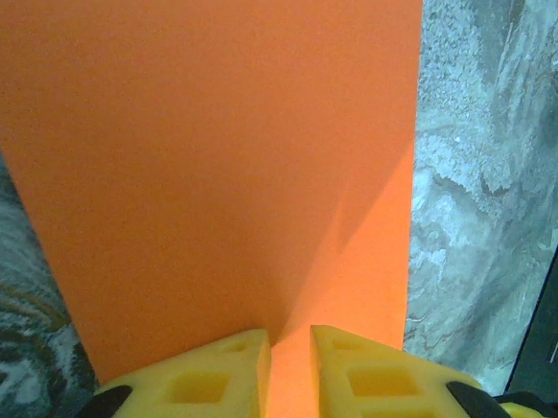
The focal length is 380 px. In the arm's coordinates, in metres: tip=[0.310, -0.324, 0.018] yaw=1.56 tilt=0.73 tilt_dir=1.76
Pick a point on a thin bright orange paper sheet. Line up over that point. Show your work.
Thin bright orange paper sheet: at (208, 146)
Going straight down, the gripper lands at: (279, 341)
Error right in the image ≈ -0.018 m
Error up in the image ≈ 0.052 m
Image right, in the arm's axes = (cos(yaw), sin(yaw)) = (cos(1.56), sin(1.56)) = (0.011, 1.000)
Image up, in the arm's axes = (-sin(yaw), cos(yaw)) = (-1.000, 0.011)
Move = error right · image right + error up · image up = -0.018 · (0.011, 1.000) + 0.052 · (-1.000, 0.011) = (-0.052, -0.017) m
Goal = tip + move = (0.310, -0.324) + (-0.052, -0.017) = (0.258, -0.341) m
Distance to move = √((-0.052)² + (-0.017)²) = 0.055 m
Already lined up (within 0.02 m)? 0.055 ≥ 0.02, so no
